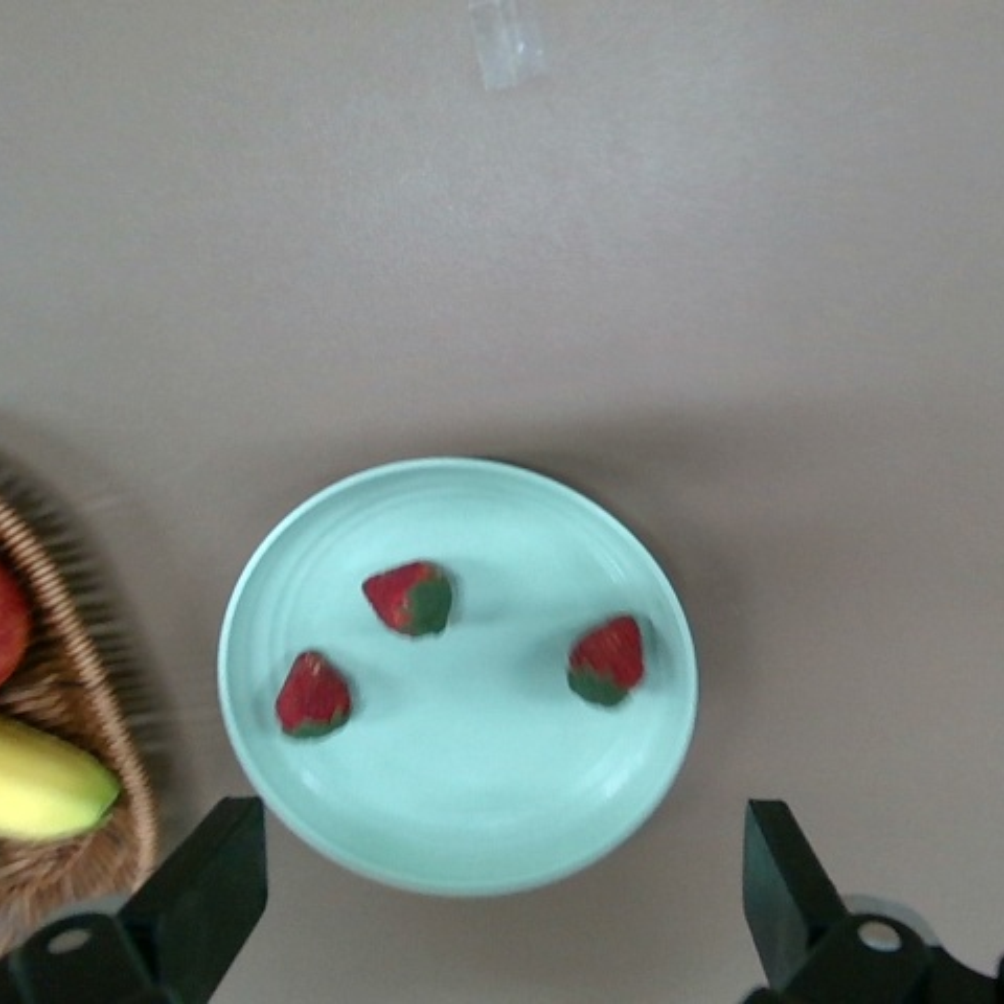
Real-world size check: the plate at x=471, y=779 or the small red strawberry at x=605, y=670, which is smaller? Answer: small red strawberry
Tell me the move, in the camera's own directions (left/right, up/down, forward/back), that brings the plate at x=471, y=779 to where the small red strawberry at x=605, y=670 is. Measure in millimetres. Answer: right by 59, then up by 58, then back by 38
